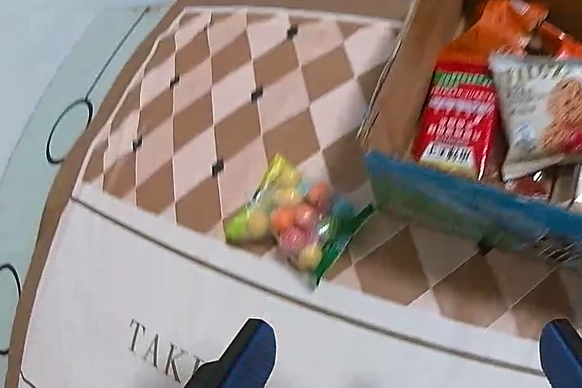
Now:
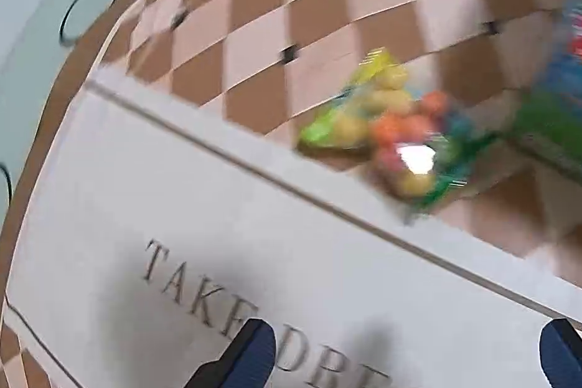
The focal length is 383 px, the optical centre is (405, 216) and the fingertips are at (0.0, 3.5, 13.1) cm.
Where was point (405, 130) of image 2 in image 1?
[294, 218]
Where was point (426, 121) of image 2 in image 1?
[309, 209]
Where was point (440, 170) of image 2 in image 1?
[322, 245]
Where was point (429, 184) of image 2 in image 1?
[317, 257]
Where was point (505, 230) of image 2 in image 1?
[392, 284]
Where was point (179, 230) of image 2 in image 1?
[151, 310]
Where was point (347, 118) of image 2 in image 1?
[256, 214]
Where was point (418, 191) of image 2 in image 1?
[309, 263]
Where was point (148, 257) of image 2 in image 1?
[131, 333]
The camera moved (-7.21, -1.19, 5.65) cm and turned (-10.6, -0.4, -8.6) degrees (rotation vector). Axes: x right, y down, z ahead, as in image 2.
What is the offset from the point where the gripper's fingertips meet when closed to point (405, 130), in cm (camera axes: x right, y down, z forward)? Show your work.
Same point in image 1: (294, 218)
Lens distortion: small
Corrected for the turn = (294, 218) rotated by (10.6, 0.4, 8.6) degrees = (301, 130)
Disparity in x = 301 − 405 = -104 px
Pixels from centre = 301 − 405 = -104 px
Depth = (focal length × move right − pixels from centre × move ahead) ÷ disparity = (383 × (-7.21) − (-104) × 5.65) ÷ (-104) = (-2761.43 − (-587.6)) ÷ (-104) = -2173.83 ÷ (-104) = 20.9 cm
Right of the camera = (x − centre x) × depth ÷ focal length = (405 − 405) × 20.9 ÷ 383 = 0.0 cm
Down from the camera = (y − centre y) × depth ÷ focal length = (130 − 216) × 20.9 ÷ 383 = -4.7 cm
From the fingertips = (right, down, depth) − fingertips = (0.0, -4.7, 20.9) − (0.0, 3.5, 13.1) = (0.0, -8.2, 7.8) cm
Would closing now pinch that exact spot? no
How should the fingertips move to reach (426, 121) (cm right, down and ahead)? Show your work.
Same point in image 1: (309, 209)
Lens distortion: small
Corrected for the turn = (309, 209) rotated by (10.6, 0.4, 8.6) degrees = (317, 123)
Disparity in x = 317 − 426 = -109 px
Pixels from centre = 317 − 405 = -88 px
Depth = (focal length × move right − pixels from centre × move ahead) ÷ disparity = (383 × (-7.21) − (-88) × 5.65) ÷ (-109) = (-2761.43 − (-497.2)) ÷ (-109) = -2264.23 ÷ (-109) = 20.8 cm
Right of the camera = (x − centre x) × depth ÷ focal length = (426 − 405) × 20.8 ÷ 383 = 1.1 cm
Down from the camera = (y − centre y) × depth ÷ focal length = (121 − 216) × 20.8 ÷ 383 = -5.2 cm
From the fingertips = (right, down, depth) − fingertips = (1.1, -5.2, 20.8) − (0.0, 3.5, 13.1) = (1.1, -8.7, 7.7) cm
Would closing now pinch that exact spot? no
